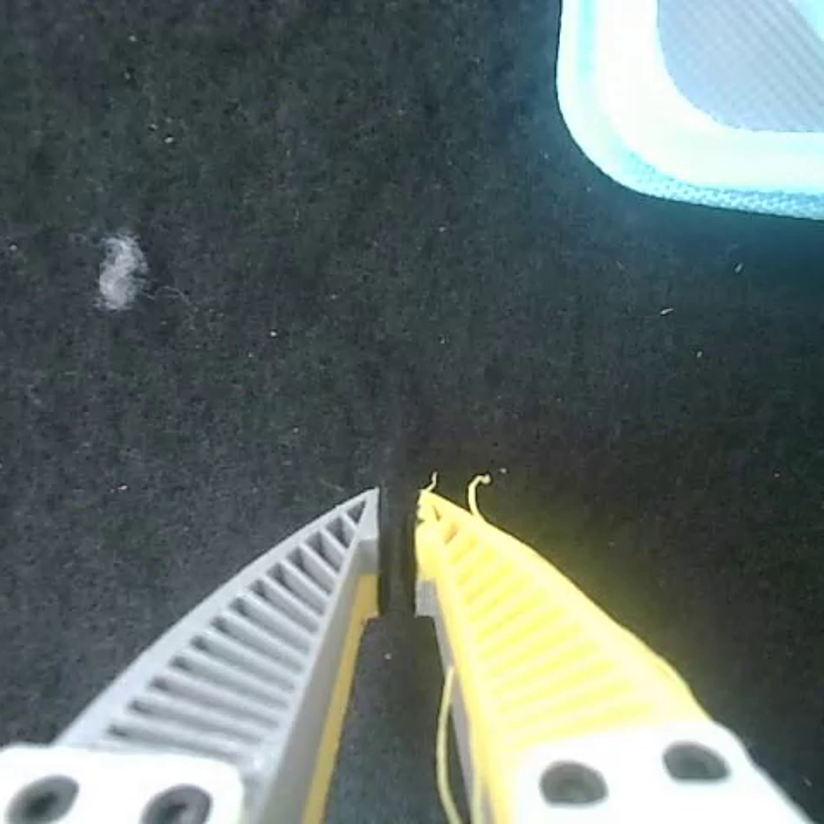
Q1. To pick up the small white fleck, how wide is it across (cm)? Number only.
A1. 1.2

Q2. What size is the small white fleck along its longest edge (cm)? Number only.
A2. 1.9

